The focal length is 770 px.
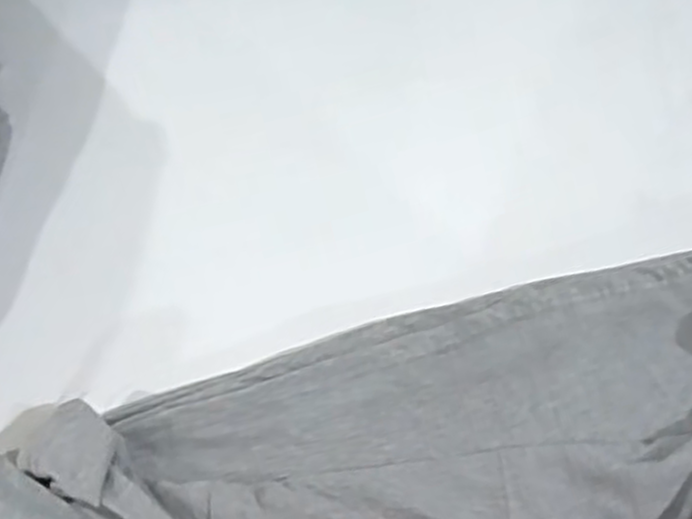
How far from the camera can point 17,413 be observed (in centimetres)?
59.6

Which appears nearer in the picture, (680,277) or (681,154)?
(680,277)

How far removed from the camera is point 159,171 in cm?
68.4

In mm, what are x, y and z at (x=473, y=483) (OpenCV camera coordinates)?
(92, 161, 532)

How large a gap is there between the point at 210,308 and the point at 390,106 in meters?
0.242

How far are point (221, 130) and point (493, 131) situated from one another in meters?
0.236

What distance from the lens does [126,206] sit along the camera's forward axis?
67.0 centimetres

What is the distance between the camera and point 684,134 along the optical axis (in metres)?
0.673

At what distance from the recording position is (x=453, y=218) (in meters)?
0.689

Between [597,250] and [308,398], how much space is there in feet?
0.912

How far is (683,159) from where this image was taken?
0.659m

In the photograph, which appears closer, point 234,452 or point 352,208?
point 234,452

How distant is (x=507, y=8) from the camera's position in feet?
2.374

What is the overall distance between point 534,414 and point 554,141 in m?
0.244

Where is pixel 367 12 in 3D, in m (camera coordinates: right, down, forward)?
(0.023, -0.221, 0.753)

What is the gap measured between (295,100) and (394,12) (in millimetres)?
126

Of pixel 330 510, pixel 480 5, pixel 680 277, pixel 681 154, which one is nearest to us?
pixel 330 510

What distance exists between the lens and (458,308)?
59.8 cm

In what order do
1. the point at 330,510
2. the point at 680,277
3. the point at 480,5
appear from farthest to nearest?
1. the point at 480,5
2. the point at 680,277
3. the point at 330,510

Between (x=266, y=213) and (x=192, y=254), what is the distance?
74 millimetres

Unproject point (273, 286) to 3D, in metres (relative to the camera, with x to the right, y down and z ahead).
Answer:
(-0.060, 0.026, 0.677)

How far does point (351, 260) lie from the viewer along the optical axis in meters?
0.691

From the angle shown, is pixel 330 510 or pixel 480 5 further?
pixel 480 5
